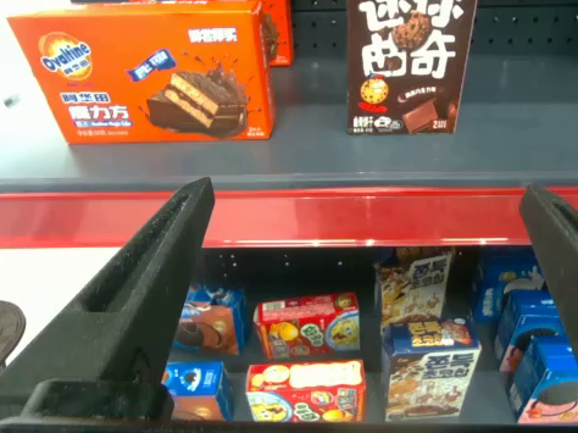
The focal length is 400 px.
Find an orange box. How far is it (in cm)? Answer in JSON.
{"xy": [153, 72], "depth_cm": 29.4}
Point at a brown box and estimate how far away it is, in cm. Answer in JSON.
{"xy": [410, 29], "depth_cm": 28.4}
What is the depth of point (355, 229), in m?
0.28
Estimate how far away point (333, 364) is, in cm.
49.9
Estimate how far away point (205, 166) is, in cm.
29.8
